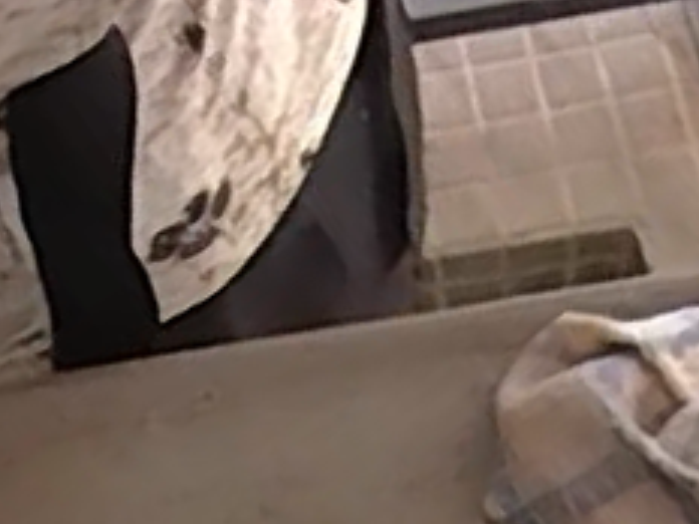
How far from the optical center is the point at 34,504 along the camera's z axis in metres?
0.434

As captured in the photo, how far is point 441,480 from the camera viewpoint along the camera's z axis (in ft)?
1.412

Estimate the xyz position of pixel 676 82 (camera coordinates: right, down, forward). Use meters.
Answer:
(0.251, -0.138, 1.304)

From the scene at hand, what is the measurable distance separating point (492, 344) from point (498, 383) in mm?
11

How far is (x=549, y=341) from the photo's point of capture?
1.401ft

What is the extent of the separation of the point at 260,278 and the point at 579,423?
0.200 m

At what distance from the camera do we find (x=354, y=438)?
1.430 feet

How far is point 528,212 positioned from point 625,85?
131 mm

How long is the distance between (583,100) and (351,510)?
926 mm

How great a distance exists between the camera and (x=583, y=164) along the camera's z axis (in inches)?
50.86

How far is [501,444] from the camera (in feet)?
1.410

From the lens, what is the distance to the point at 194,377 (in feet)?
1.457

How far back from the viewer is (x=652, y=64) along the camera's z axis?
1.313 meters

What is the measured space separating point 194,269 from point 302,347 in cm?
7.8

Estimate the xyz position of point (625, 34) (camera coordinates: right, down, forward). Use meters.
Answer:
(0.215, -0.178, 1.323)

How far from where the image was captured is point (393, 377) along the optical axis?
442mm

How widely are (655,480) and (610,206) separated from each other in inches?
34.92

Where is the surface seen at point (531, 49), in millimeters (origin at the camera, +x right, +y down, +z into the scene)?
(144, -168, 1332)
